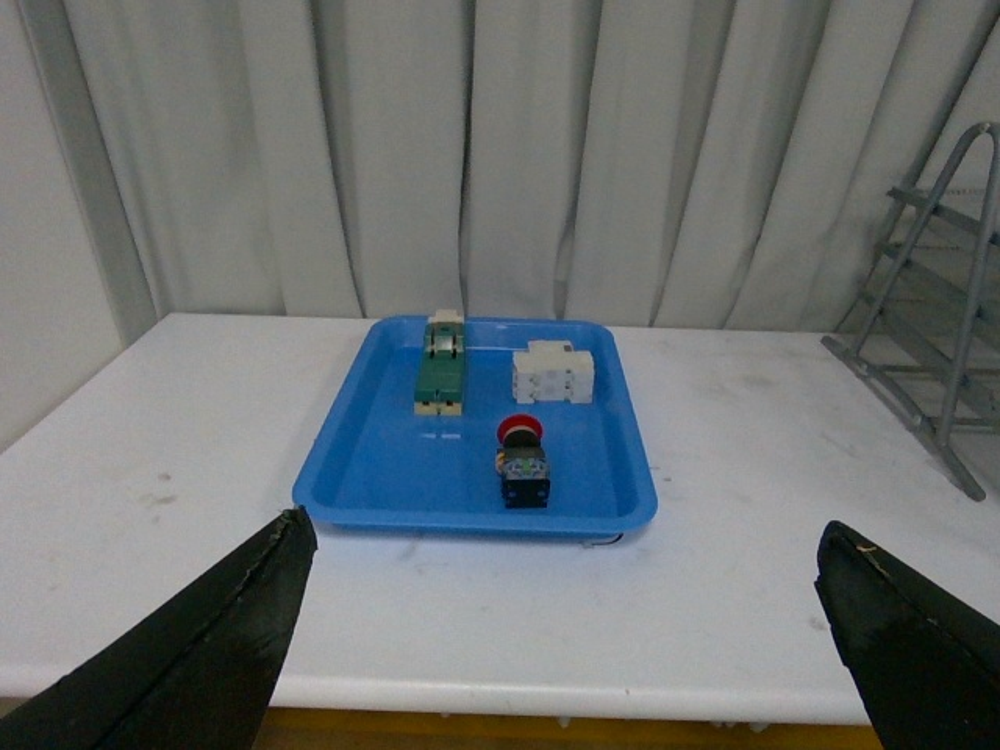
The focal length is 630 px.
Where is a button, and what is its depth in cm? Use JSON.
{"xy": [524, 457], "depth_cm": 48.2}
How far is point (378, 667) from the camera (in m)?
0.37
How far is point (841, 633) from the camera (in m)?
0.09
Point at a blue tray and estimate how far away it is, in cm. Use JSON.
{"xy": [377, 477], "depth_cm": 51.2}
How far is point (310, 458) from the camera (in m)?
0.48
